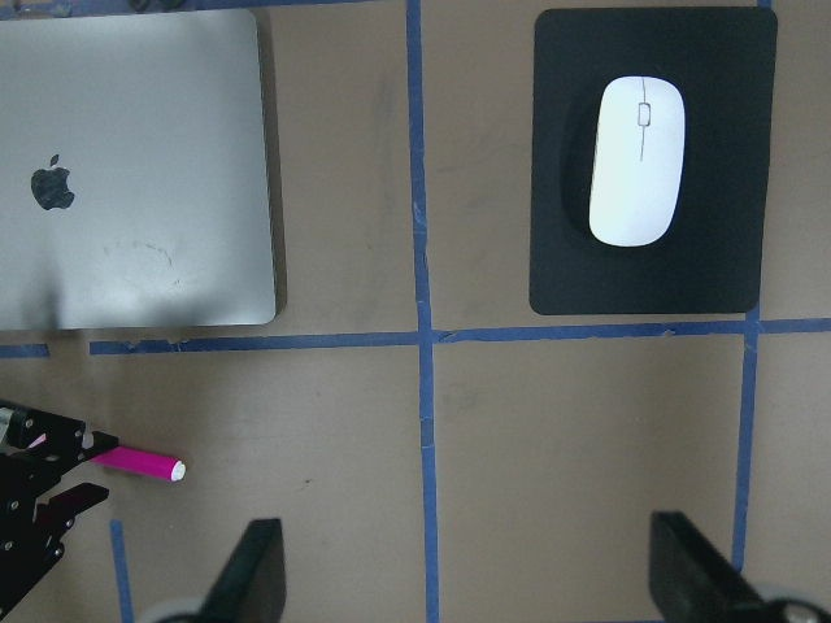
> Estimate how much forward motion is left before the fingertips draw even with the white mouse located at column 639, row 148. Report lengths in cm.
25.5
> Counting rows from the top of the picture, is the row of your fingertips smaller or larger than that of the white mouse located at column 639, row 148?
larger
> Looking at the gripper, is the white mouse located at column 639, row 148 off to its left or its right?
right
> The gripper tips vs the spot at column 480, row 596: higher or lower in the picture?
higher
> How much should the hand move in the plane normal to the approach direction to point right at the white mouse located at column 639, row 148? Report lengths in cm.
right by 13.3, up by 13.8
